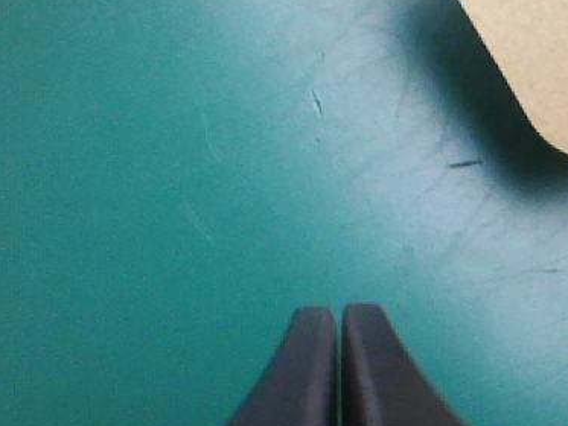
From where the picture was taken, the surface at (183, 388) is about 23.8 cm away.
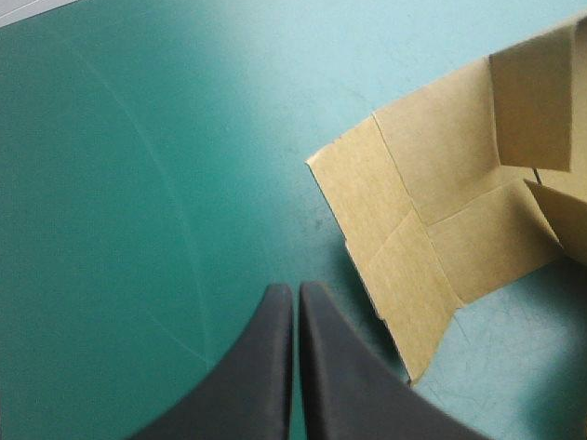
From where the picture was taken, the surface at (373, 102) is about 46.1 cm away.
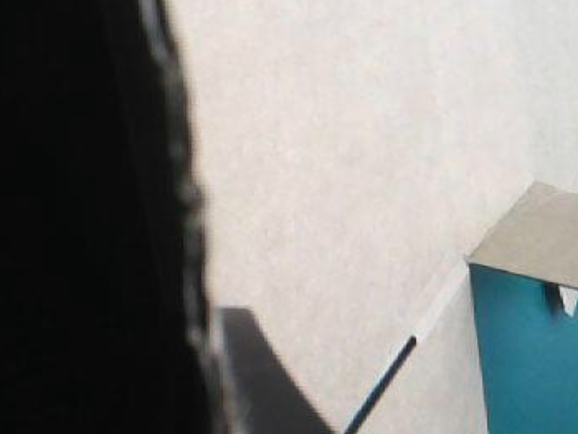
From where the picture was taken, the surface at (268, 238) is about 20.5 cm away.
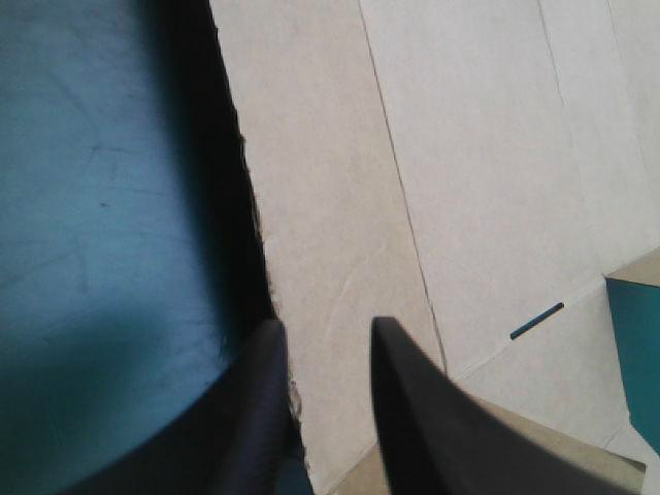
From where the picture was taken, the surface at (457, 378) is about 25.6 cm away.
